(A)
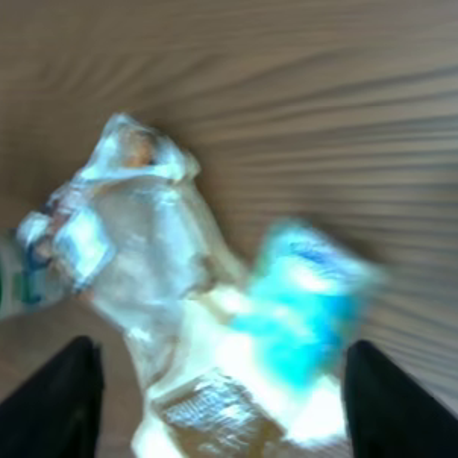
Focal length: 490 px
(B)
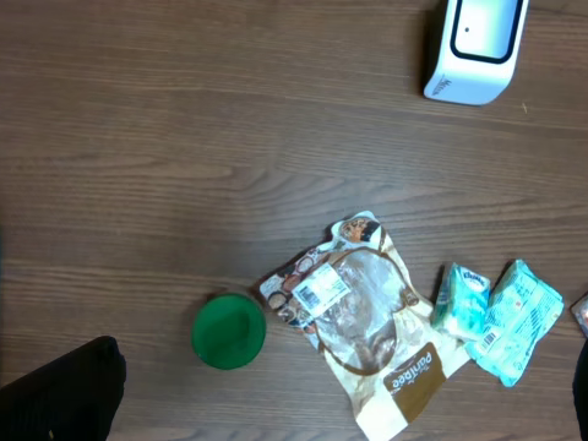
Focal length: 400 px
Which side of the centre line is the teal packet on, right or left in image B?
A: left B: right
B: right
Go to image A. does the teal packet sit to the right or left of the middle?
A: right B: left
A: right
